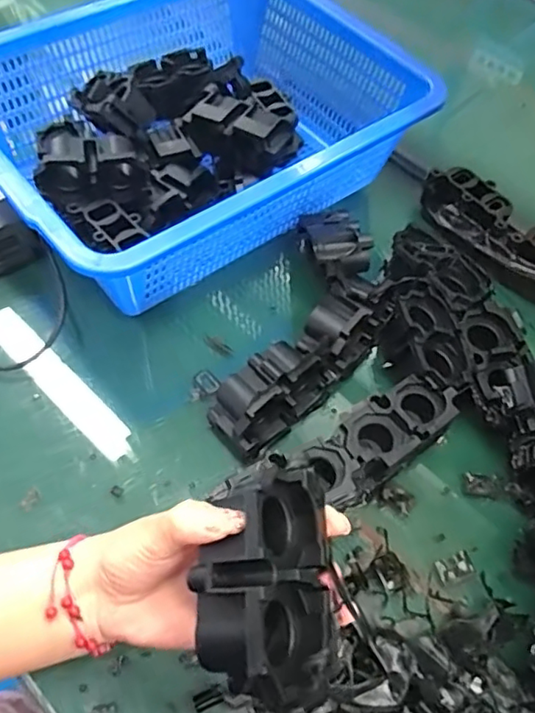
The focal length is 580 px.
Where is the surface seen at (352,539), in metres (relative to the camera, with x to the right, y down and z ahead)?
(0.065, 0.139, 0.439)

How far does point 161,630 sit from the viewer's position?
0.993 feet

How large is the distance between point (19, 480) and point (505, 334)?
421 mm

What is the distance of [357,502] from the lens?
44.7 centimetres

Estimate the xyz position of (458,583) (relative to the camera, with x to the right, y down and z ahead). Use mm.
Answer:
(141, 168, 427)

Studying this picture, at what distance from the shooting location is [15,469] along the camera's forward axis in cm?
45.1

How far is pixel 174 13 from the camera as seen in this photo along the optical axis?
2.112 ft

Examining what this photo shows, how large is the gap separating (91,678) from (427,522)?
263mm

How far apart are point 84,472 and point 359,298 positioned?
0.267 m

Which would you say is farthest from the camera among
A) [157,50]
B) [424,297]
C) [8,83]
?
[157,50]

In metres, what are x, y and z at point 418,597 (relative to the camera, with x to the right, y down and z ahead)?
(0.109, 0.174, 0.416)

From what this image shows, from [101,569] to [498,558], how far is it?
0.303 m

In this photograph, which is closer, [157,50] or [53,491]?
[53,491]

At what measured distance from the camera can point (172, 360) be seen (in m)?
0.577

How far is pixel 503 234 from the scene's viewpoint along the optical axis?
1.886 feet

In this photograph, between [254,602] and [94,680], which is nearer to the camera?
[254,602]

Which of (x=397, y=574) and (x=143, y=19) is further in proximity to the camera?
(x=143, y=19)

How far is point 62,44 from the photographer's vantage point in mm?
588

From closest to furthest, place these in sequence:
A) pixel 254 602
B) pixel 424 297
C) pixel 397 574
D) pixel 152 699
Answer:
1. pixel 254 602
2. pixel 152 699
3. pixel 397 574
4. pixel 424 297

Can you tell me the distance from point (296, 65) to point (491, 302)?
0.372 metres

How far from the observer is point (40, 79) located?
23.63 inches

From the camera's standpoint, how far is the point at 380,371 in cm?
57.5

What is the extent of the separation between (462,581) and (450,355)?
18.2cm
